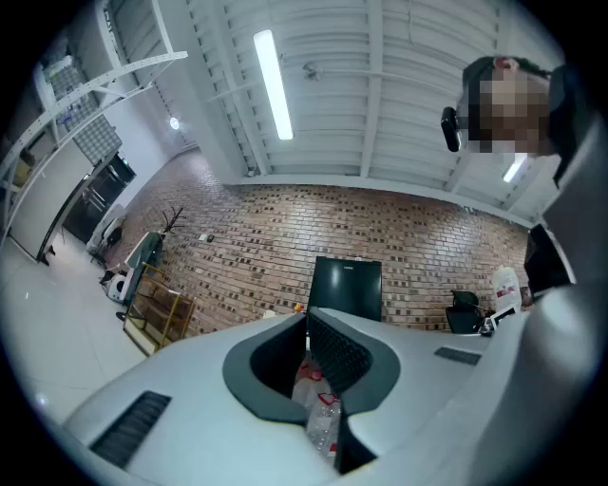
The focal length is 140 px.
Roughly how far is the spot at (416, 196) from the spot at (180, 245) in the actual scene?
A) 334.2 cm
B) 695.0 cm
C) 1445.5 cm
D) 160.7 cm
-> A) 334.2 cm
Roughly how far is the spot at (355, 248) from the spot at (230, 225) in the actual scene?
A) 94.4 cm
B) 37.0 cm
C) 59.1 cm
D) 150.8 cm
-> D) 150.8 cm
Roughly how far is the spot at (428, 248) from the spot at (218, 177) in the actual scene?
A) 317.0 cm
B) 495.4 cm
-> A) 317.0 cm
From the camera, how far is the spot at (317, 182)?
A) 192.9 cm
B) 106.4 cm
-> A) 192.9 cm
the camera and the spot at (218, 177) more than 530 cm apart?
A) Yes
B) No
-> B) No
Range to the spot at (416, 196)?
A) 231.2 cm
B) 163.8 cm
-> B) 163.8 cm
